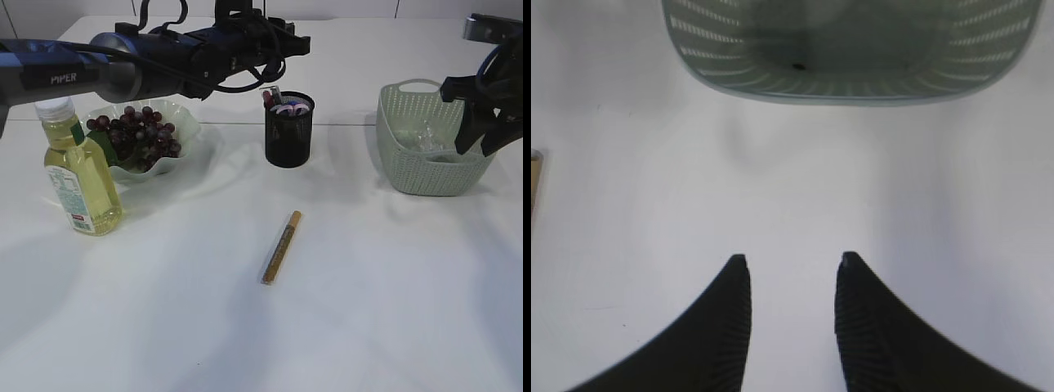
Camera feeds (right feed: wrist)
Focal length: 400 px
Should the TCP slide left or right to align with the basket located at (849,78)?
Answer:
Right.
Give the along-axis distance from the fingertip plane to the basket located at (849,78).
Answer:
143 mm.
